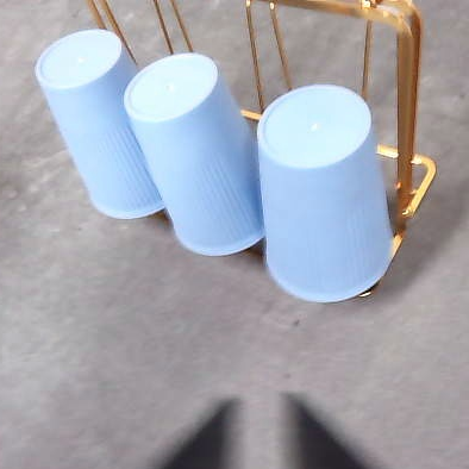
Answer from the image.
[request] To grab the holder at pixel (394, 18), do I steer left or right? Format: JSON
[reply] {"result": "right"}
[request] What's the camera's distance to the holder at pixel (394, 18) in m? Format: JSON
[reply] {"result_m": 0.256}
